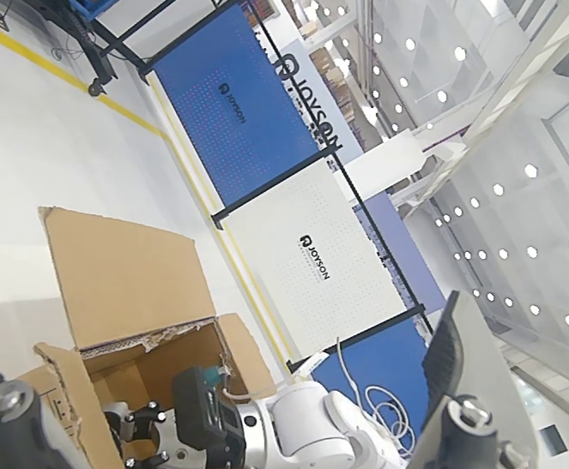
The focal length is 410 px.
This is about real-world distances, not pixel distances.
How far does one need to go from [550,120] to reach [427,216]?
2.440 metres

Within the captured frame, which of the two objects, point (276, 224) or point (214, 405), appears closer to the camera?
point (214, 405)

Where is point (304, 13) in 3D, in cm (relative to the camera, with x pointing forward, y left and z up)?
(672.4, -29.9, 341.9)

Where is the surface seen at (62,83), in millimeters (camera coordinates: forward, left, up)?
(2221, 1210, 829)

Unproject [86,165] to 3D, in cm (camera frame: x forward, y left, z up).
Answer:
(201.3, 98.5, 35.0)

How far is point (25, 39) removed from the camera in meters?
2.099

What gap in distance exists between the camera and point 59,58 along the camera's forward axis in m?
2.338

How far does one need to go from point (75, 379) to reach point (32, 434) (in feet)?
0.829

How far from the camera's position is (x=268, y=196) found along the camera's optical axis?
3.309m

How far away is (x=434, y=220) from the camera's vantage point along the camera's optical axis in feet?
24.613

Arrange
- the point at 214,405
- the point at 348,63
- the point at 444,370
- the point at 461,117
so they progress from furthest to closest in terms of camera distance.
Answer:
1. the point at 348,63
2. the point at 461,117
3. the point at 214,405
4. the point at 444,370

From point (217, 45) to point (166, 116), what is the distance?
703 mm

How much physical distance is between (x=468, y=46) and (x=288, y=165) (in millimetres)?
3855

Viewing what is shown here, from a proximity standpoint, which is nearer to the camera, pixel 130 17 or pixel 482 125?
pixel 130 17

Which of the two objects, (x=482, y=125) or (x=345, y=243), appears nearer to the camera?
(x=345, y=243)

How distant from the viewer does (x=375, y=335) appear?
10.366 feet

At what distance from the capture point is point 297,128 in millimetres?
3284

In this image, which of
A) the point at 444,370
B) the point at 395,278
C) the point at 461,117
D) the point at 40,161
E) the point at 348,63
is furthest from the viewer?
the point at 348,63

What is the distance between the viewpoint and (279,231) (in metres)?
3.273

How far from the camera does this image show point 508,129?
20.526 feet

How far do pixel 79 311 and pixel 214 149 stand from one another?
3245 millimetres

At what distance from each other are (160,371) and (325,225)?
265.7cm

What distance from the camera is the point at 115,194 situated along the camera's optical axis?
83.84 inches
